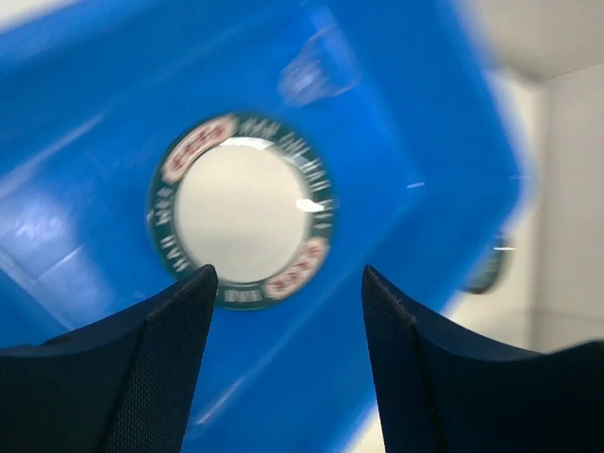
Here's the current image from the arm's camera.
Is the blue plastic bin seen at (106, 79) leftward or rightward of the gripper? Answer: Left, no doubt.
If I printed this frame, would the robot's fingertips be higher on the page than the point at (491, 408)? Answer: Yes.
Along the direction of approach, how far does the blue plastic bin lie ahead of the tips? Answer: That'd be 19 cm.
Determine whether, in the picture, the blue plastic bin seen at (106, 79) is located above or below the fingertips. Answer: The blue plastic bin seen at (106, 79) appears above the fingertips in the picture.
